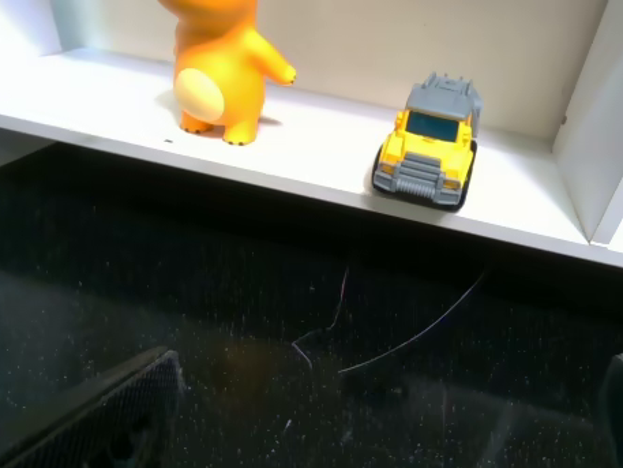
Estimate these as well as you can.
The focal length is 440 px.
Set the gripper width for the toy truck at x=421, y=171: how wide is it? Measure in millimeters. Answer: It measures about 52 mm.
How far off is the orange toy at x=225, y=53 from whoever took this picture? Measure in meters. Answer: About 0.304 m from the camera.
